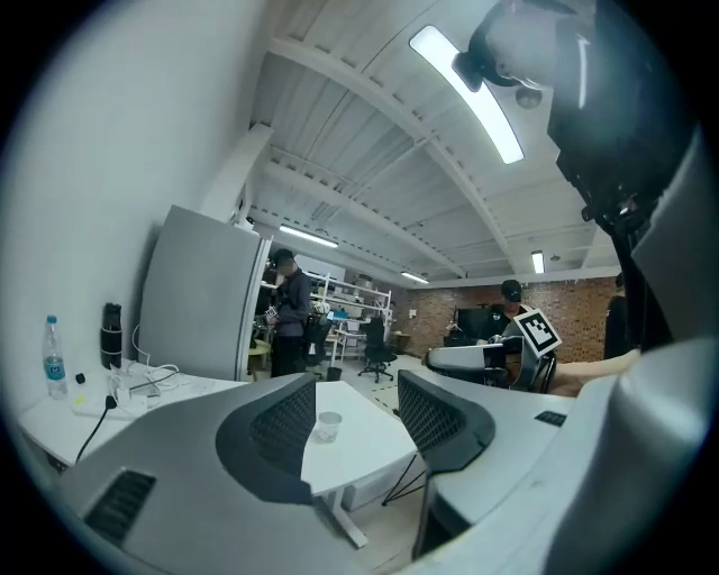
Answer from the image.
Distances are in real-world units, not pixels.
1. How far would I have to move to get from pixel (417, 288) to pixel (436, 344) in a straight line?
6.4 ft
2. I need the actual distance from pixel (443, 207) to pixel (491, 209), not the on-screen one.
2.5 ft
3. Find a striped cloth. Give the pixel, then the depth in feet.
I can't spot any striped cloth.
